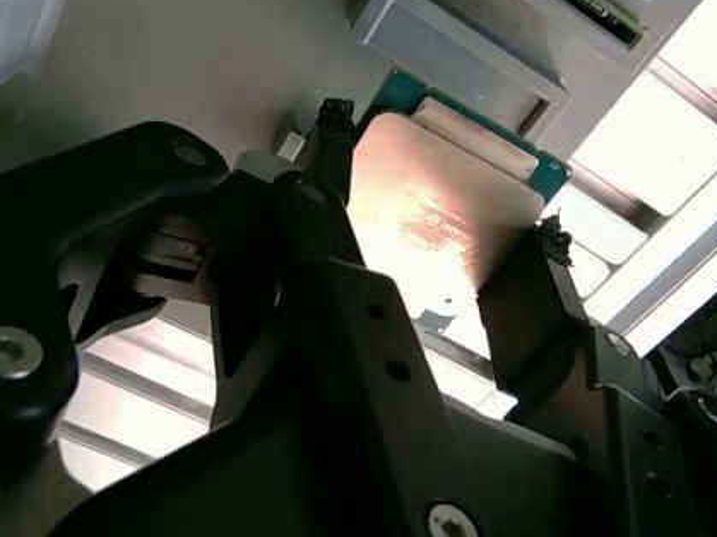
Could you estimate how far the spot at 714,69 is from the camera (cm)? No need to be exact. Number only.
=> 19
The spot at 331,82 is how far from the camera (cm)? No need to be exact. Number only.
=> 19
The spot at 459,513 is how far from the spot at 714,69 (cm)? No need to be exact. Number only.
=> 17
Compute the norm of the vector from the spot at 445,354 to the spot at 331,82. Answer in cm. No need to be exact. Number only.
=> 11
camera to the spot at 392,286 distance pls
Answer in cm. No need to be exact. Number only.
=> 9
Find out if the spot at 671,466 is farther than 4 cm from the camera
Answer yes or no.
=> yes
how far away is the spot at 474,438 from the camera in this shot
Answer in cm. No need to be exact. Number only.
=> 8
